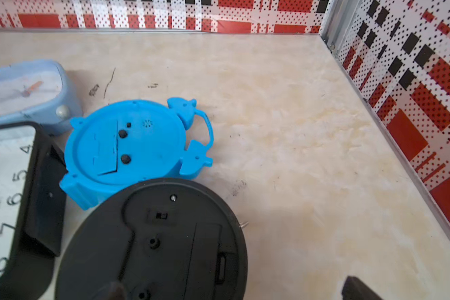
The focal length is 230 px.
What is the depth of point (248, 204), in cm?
23.2
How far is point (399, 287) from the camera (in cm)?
20.0
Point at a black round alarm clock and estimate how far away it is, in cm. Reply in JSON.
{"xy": [156, 258], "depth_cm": 14.8}
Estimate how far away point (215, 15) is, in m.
0.453
